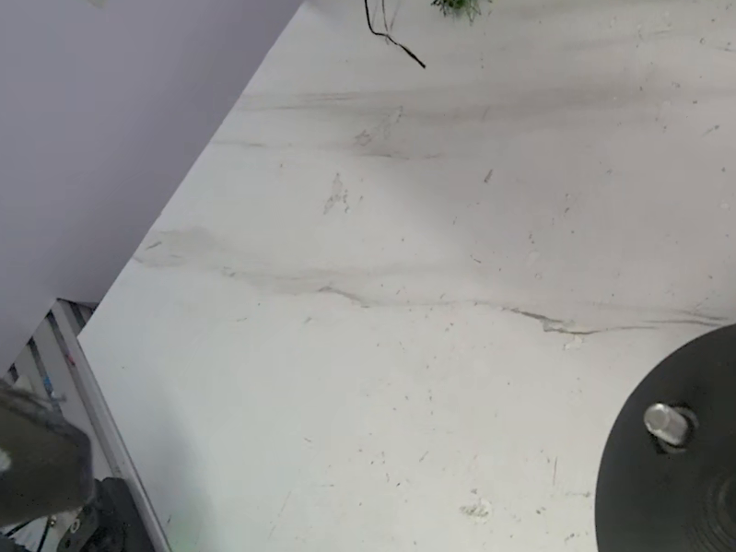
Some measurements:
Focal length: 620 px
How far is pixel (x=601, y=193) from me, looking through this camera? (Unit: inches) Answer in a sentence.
The range from the camera to pixel (x=601, y=193) is 13 inches.
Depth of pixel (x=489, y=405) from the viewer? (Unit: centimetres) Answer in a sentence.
Pixel (x=489, y=405) appears at a camera distance of 32 centimetres.
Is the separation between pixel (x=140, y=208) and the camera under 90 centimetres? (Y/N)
Y
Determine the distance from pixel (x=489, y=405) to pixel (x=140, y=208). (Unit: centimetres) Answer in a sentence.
Between pixel (x=489, y=405) and pixel (x=140, y=208), the distance is 45 centimetres.
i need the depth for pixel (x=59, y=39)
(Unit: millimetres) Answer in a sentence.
From the lens, pixel (x=59, y=39) is about 586 millimetres away.
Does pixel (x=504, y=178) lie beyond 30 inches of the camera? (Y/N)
N
